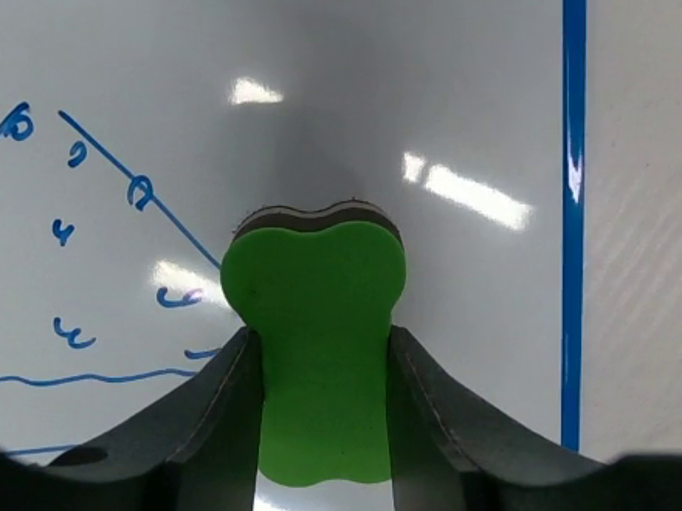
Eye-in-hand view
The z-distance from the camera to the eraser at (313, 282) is 13cm.
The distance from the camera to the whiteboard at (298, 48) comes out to 16cm.
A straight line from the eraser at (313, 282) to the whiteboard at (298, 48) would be 7cm long.
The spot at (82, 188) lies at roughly 17cm from the camera.
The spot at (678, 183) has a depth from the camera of 17cm.
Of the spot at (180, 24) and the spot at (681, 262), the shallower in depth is the spot at (180, 24).
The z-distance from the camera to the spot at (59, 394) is 19cm.
